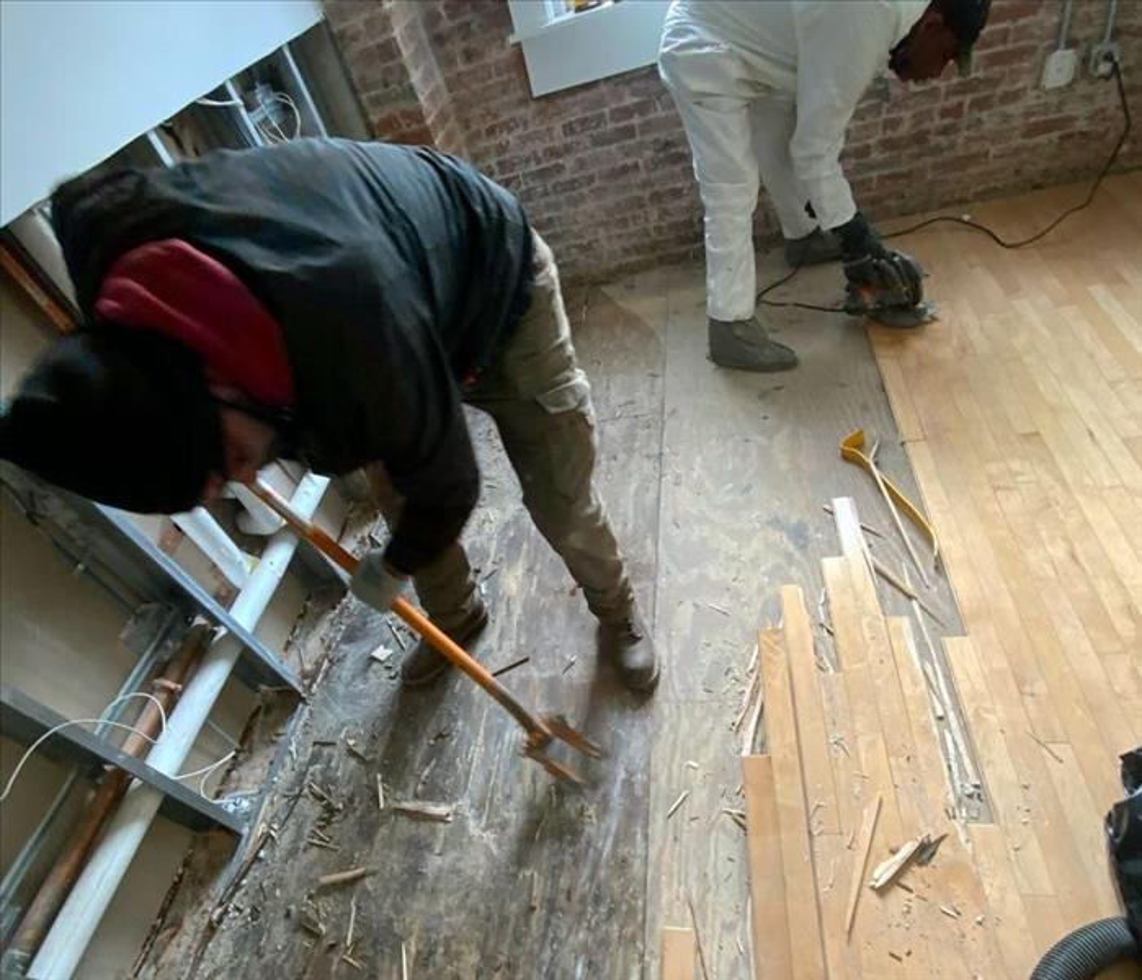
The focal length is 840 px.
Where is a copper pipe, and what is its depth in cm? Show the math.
Pixel: (103, 802)
Edge pixels: (15, 956), (205, 626)
Apparent size = sqrt((205 - 15)**2 + (956 - 626)**2) = 381 px
True size ~ 65.2 cm
Depth = focal length * true size / apparent size = 840 * 65.2 / 381 = 143.7 cm
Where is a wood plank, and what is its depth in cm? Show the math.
Pixel: (876, 766)
Edge pixels: (837, 502), (896, 966)
Apparent size = sqrt((896 - 837)**2 + (966 - 502)**2) = 468 px
True size ~ 78.3 cm
Depth = focal length * true size / apparent size = 840 * 78.3 / 468 = 140.5 cm
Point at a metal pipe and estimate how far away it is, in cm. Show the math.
Pixel: (165, 758)
Edge pixels: (43, 979), (322, 479)
Apparent size = sqrt((322 - 43)**2 + (979 - 479)**2) = 573 px
True size ~ 101.3 cm
Depth = focal length * true size / apparent size = 840 * 101.3 / 573 = 148.5 cm
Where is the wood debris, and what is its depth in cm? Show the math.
Pixel: (861, 859)
Edge pixels: (845, 935), (878, 794)
Apparent size = sqrt((878 - 845)**2 + (935 - 794)**2) = 145 px
True size ~ 23.0 cm
Depth = focal length * true size / apparent size = 840 * 23.0 / 145 = 133.2 cm
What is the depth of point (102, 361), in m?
0.877
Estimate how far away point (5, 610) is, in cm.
139.0
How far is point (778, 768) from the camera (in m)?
1.455
